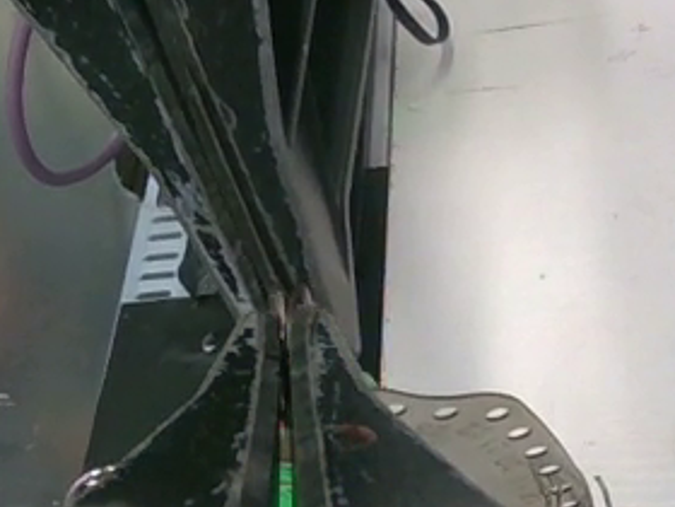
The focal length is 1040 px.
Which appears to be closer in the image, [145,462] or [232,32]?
[145,462]

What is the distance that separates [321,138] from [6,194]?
41.3 centimetres

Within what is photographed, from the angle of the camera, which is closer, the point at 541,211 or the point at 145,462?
the point at 145,462

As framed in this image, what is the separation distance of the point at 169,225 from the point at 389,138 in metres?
0.116

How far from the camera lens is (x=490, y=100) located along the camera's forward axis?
0.508m

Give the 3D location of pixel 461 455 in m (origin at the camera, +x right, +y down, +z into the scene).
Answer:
(0.047, 0.076, 0.403)

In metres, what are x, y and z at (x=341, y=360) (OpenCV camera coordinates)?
(0.000, 0.012, 0.120)

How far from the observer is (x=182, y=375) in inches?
17.97

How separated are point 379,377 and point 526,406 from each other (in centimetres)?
6.3

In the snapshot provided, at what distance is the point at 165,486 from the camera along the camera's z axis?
0.085 metres

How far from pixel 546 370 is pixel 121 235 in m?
0.221

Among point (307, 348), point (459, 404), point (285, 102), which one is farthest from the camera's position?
point (459, 404)

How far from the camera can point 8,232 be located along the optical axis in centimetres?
53.6

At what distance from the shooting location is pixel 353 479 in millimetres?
87

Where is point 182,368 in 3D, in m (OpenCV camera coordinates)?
(-0.069, 0.050, 0.459)

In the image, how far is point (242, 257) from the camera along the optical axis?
0.519 feet

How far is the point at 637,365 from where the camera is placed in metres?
0.410

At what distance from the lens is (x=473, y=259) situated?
1.500ft

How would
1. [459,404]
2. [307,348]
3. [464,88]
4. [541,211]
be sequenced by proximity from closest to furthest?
[307,348]
[459,404]
[541,211]
[464,88]

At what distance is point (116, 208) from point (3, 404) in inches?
4.49

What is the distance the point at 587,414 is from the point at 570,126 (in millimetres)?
147

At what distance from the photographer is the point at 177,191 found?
0.516 feet

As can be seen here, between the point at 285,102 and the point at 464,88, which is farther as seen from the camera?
the point at 464,88
